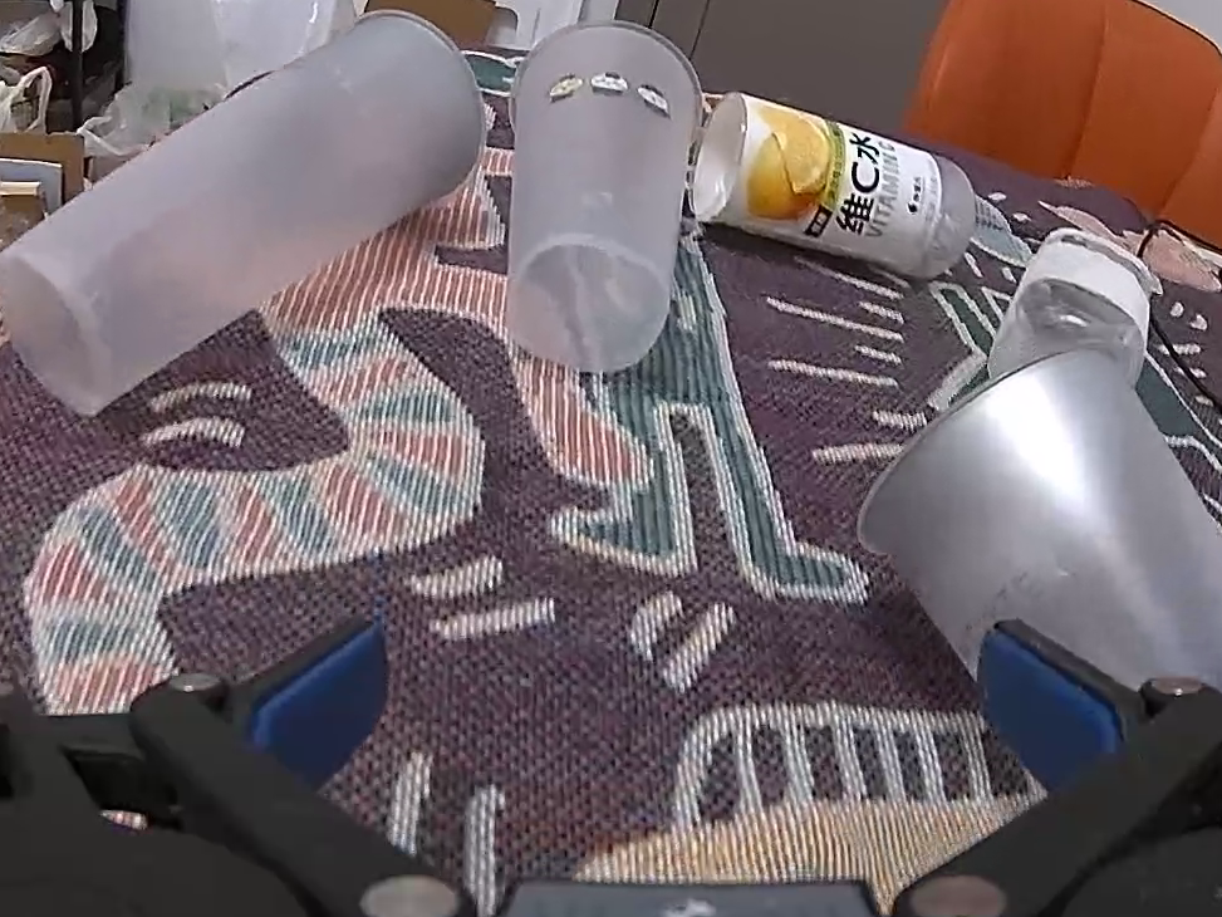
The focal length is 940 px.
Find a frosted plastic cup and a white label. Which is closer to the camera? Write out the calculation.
Frosted plastic cup: at (371, 126), depth ≈ 29.6 cm
White label: at (818, 182), depth ≈ 38.9 cm
Comparison: 29.6 < 38.9
Answer: frosted plastic cup
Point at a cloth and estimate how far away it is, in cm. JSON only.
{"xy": [657, 665], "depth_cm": 22.8}
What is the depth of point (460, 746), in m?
0.192
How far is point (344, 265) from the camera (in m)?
0.314
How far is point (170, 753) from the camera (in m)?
0.075
